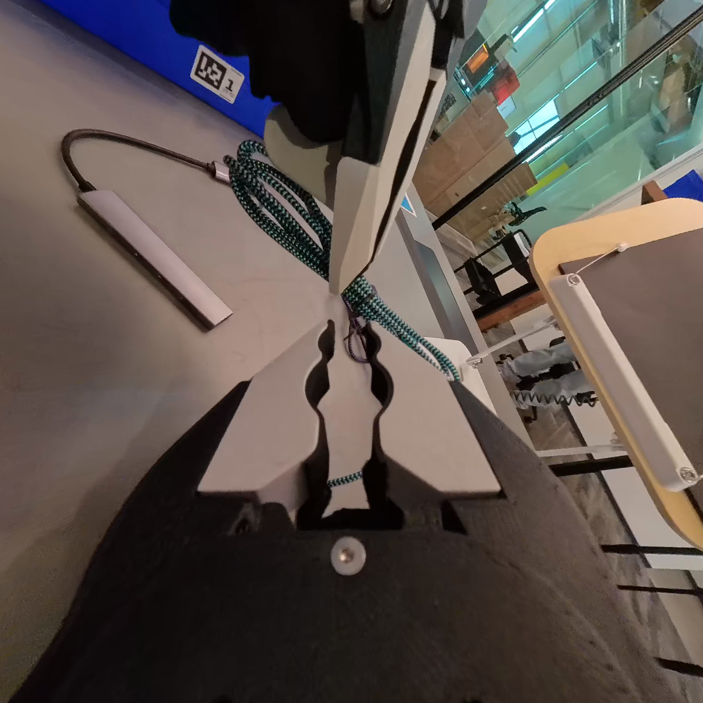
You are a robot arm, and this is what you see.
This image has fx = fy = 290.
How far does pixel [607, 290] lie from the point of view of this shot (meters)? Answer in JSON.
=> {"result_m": 0.314}
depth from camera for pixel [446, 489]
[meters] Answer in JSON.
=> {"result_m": 0.064}
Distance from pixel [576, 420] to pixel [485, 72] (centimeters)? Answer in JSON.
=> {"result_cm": 512.4}
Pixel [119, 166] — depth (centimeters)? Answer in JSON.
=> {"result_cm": 20.6}
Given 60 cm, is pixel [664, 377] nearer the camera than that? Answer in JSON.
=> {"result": true}
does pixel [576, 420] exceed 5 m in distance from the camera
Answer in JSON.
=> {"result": false}
